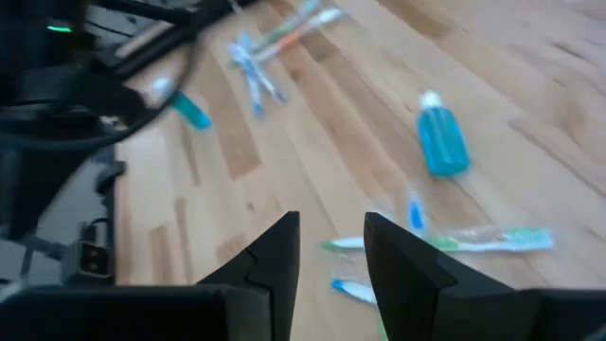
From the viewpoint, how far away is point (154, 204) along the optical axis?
0.427 meters

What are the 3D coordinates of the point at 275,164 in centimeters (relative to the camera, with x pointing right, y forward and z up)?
(-3.5, 38.3, 1.0)

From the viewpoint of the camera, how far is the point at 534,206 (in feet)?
0.839

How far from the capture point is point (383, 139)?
0.344 metres

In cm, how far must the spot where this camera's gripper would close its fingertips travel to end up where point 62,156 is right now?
18.8

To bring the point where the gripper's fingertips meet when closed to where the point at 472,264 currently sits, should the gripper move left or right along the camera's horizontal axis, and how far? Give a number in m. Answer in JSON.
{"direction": "right", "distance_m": 0.128}

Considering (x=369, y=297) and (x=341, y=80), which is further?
(x=341, y=80)

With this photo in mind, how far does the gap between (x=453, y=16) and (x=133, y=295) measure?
1.561 ft

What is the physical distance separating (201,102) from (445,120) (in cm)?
37.8

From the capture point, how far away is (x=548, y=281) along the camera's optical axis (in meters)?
0.227

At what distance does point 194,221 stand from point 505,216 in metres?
0.333

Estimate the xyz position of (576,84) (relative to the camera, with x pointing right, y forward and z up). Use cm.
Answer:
(26.3, 29.5, 8.5)

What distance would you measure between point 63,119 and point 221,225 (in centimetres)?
21.2

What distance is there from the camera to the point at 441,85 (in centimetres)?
35.1

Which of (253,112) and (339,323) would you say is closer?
(339,323)

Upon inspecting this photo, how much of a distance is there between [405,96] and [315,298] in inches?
9.73

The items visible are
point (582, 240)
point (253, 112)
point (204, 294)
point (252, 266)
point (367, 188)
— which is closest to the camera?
point (204, 294)

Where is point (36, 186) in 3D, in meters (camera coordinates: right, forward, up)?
(-0.165, 0.189, -0.008)

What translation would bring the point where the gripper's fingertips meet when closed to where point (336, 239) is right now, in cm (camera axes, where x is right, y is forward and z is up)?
(2.2, 19.5, -4.7)

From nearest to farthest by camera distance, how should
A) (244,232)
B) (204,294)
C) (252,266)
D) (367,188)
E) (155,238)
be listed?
(204,294) < (252,266) < (367,188) < (244,232) < (155,238)

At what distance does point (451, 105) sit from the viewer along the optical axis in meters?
0.333

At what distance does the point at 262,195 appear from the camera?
36.6cm

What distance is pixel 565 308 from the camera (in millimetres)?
35

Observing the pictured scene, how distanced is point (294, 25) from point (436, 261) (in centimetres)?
53.1

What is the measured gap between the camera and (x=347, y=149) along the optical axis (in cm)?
35.5

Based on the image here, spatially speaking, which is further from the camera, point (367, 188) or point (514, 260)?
point (367, 188)

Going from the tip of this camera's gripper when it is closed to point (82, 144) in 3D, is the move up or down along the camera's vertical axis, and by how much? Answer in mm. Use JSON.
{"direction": "up", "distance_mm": 36}
